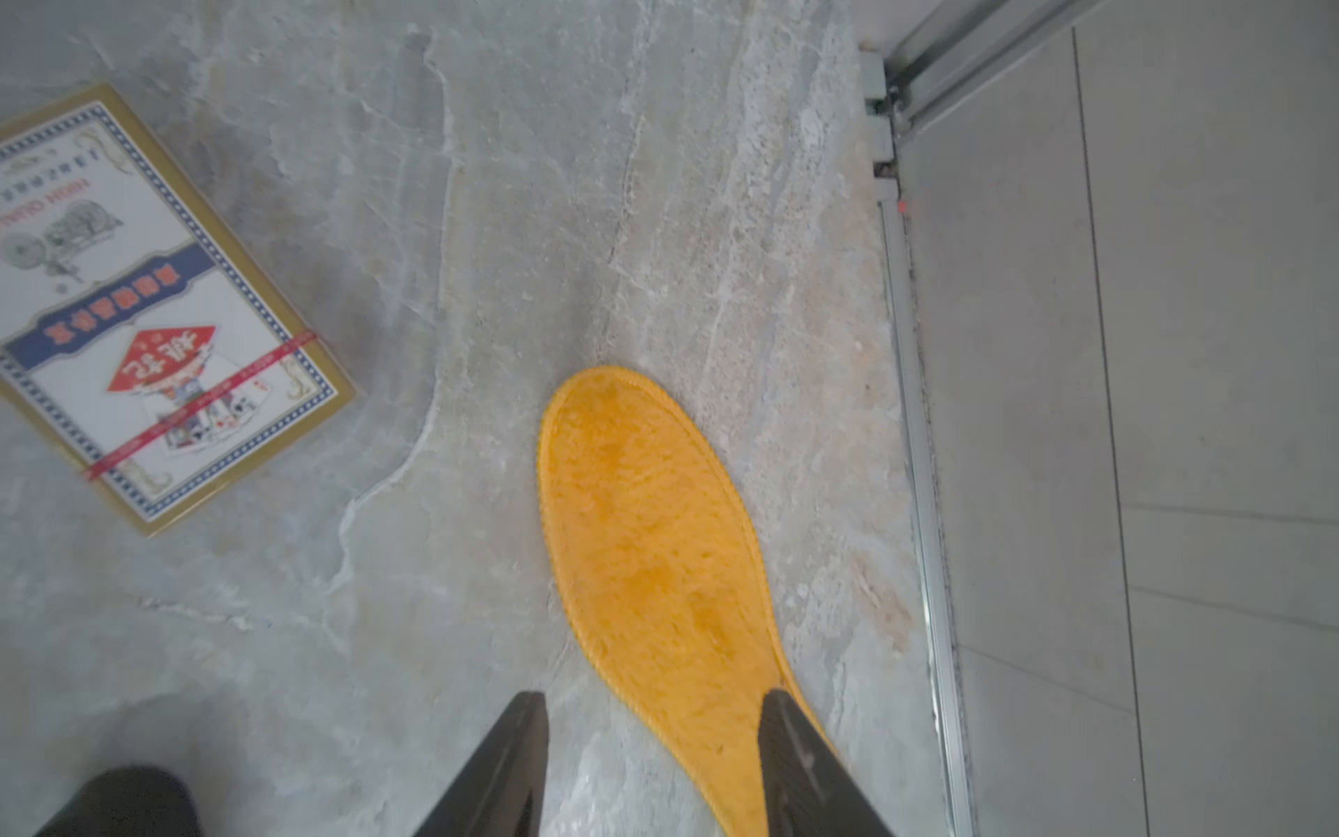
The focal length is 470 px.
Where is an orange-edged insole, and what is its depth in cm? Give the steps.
Pixel: (648, 527)
Endpoints: (576, 637), (765, 571)
Size in the image = sqrt((765 - 576)^2 + (637 - 571)^2) = 200 px
True size: about 8.1 cm
Distance from the camera = focal length * true size / size in the image = 470 * 8.1 / 200 = 19.0 cm
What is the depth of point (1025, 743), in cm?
26.1
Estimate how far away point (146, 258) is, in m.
0.123
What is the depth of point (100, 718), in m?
0.132
